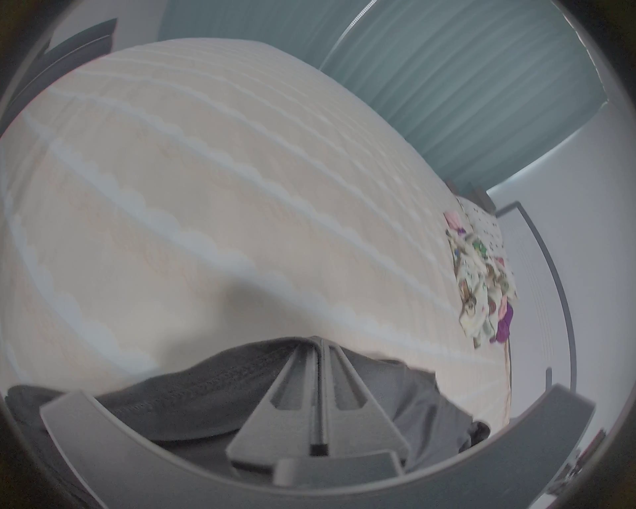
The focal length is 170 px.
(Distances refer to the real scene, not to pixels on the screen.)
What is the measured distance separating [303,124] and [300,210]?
0.169 m

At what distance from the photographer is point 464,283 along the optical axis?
29.5 centimetres

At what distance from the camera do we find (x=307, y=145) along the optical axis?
19.5 cm

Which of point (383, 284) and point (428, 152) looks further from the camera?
point (428, 152)

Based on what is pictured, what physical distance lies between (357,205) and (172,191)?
0.597ft

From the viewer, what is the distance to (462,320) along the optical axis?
0.259m

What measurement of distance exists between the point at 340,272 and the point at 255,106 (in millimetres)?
235

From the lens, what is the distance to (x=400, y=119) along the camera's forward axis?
973 mm

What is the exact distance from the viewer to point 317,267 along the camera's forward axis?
0.437 ft

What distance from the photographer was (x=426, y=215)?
1.130ft

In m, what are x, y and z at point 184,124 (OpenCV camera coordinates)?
(-0.126, -0.124, 0.111)

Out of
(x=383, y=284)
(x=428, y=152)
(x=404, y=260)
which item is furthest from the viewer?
(x=428, y=152)

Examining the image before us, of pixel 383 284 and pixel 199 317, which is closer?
pixel 199 317

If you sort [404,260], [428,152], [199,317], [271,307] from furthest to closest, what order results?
[428,152] → [404,260] → [271,307] → [199,317]

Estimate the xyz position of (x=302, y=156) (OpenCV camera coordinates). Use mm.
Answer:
(-17, -112, 180)

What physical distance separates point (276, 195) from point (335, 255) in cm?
7.2

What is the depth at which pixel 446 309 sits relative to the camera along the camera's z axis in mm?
238

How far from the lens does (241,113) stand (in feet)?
0.515

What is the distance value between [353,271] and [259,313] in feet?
0.293

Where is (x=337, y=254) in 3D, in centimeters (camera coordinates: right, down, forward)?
(1.7, 0.0, 14.9)

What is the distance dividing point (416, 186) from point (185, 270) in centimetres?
49.6

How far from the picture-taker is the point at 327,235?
0.152 metres

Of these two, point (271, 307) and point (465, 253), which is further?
point (465, 253)
